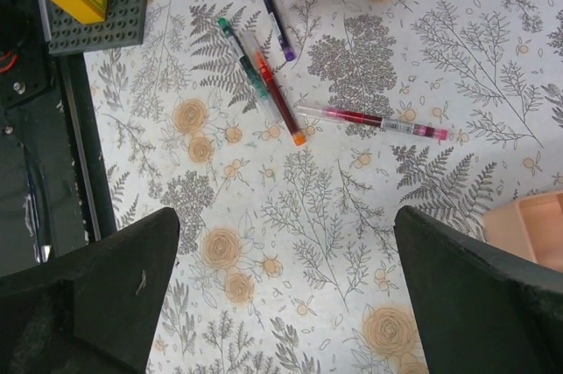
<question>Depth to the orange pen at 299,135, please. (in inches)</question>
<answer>14.7</answer>
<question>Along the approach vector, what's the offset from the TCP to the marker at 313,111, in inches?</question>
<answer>7.9</answer>
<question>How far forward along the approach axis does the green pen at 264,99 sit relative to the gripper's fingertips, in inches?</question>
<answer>8.9</answer>
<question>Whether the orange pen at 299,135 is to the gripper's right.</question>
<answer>yep</answer>
